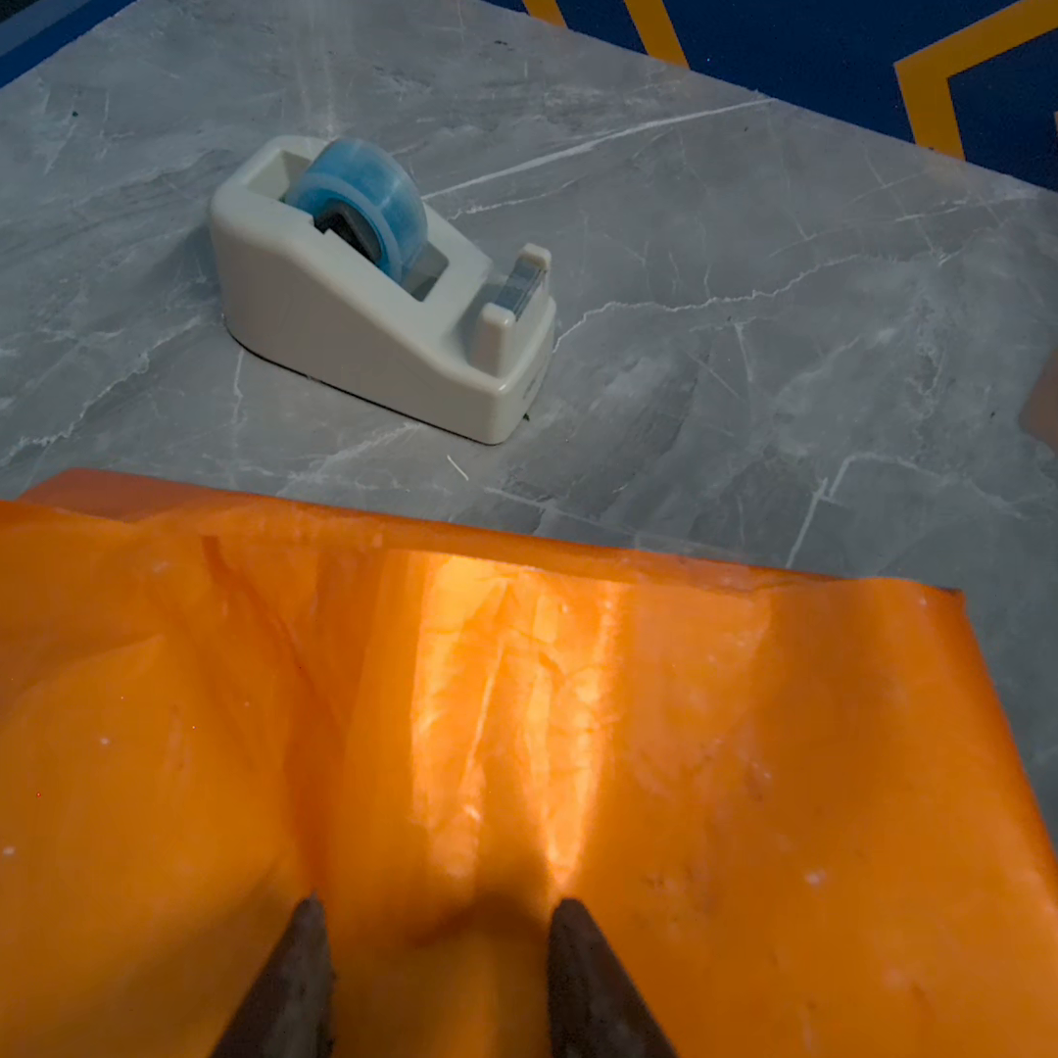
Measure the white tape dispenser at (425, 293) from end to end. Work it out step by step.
True size ~ 11.8 cm
Endpoints: (209, 209), (553, 344)
Apparent size = sqrt((553 - 209)**2 + (344 - 209)**2) = 370 px
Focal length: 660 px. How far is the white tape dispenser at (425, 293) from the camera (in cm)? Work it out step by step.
Depth = focal length * true size / apparent size = 660 * 11.8 / 370 = 21.0 cm
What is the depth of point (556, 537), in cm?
21.7
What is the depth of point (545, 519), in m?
0.220
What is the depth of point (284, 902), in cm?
10.1
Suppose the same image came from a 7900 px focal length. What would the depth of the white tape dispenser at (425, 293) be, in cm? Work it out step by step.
Depth = focal length * true size / apparent size = 7900 * 11.8 / 370 = 251.9 cm
